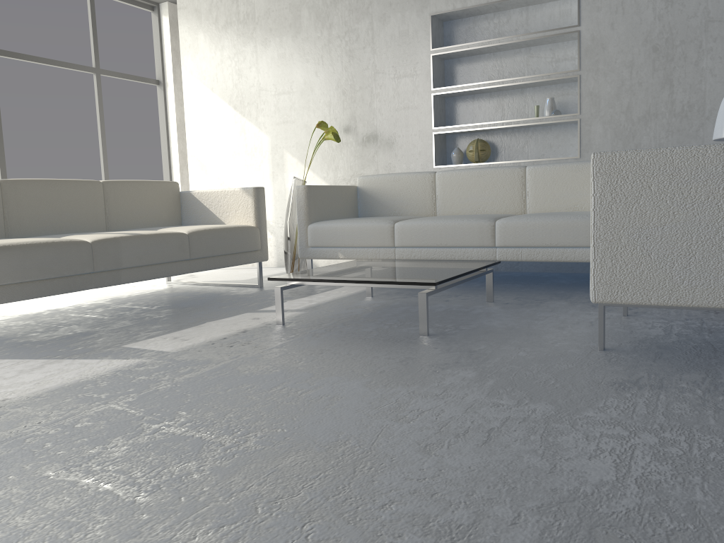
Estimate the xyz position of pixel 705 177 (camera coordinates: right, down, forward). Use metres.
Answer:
(0.91, -0.25, 1.66)

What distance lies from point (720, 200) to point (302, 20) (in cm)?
359

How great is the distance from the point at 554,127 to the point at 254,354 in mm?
2762

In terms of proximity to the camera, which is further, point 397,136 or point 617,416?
point 397,136

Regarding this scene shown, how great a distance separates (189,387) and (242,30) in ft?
12.6

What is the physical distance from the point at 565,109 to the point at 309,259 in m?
1.86

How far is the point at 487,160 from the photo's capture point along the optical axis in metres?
4.21

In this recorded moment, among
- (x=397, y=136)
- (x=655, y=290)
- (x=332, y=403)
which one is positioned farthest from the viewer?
(x=397, y=136)

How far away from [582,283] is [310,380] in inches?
82.7

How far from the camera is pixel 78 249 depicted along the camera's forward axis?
2.61 meters

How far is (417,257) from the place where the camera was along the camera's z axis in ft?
11.2

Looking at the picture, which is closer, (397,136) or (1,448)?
(1,448)

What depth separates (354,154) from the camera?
4458 millimetres

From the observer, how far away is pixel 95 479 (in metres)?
1.13

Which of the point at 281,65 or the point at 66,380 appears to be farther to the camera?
the point at 281,65

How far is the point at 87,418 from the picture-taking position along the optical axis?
1471mm

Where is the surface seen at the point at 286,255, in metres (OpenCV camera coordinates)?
(-0.51, -0.11, 4.22)

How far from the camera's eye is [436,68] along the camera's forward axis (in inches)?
164

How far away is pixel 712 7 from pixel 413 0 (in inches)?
69.1

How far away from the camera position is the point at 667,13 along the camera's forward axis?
3.41 m

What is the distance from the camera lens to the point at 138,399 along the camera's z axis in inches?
63.1

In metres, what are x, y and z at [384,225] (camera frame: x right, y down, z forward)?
(0.12, -0.25, 3.47)

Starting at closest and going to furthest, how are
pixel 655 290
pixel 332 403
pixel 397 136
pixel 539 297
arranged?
1. pixel 332 403
2. pixel 655 290
3. pixel 539 297
4. pixel 397 136
